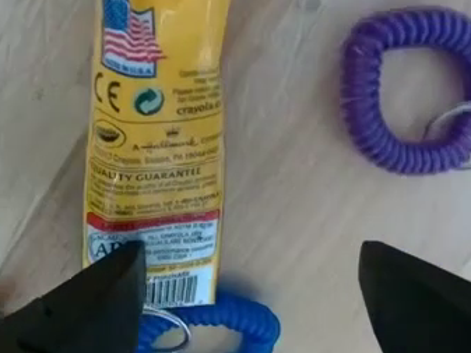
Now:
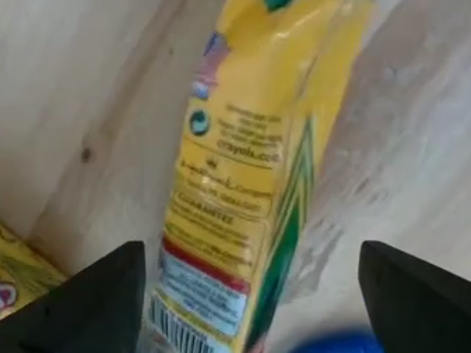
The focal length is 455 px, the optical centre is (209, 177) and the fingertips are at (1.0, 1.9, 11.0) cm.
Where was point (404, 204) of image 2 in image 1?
[233, 171]
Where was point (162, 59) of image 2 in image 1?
out of view
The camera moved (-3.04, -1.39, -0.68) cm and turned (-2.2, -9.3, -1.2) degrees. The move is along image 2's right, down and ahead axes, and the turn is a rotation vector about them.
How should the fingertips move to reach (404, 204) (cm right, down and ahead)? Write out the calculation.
Match in image 1: (233, 171)
Lens distortion: small
With the camera's turn undone = (233, 171) rotated by (2.2, 9.3, 1.2) degrees = (309, 154)
Parallax in x = 309 − 404 = -95 px
Pixels from centre = 309 − 209 = 100 px
Depth = (focal length × move right − pixels from centre × move ahead) ÷ parallax = (455 × (-3.04) − 100 × (-0.68)) ÷ (-95) = (-1383.2 − (-68)) ÷ (-95) = -1315.2 ÷ (-95) = 13.8 cm
Right of the camera = (x − centre x) × depth ÷ focal length = (404 − 209) × 13.8 ÷ 455 = 5.9 cm
Down from the camera = (y − centre y) × depth ÷ focal length = (204 − 177) × 13.8 ÷ 455 = 0.8 cm
From the fingertips = (right, down, depth) − fingertips = (5.9, 0.8, 13.8) − (1.0, 1.9, 11.0) = (4.9, -1.1, 2.8) cm
Would the fingertips close on that exact spot? no
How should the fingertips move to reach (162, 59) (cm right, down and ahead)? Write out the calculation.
Match in image 1: out of view, so can't triangulate
Depth ≈ 10.9 cm
Right of the camera = (x − centre x) × depth ÷ focal length = (162 − 209) × 10.9 ÷ 455 = -1.1 cm
Down from the camera = (y − centre y) × depth ÷ focal length = (59 − 177) × 10.9 ÷ 455 = -2.8 cm
From the fingertips = (right, down, depth) − fingertips = (-1.1, -2.8, 10.9) − (1.0, 1.9, 11.0) = (-2.1, -4.7, -0.1) cm
Would the fingertips close on that exact spot? no
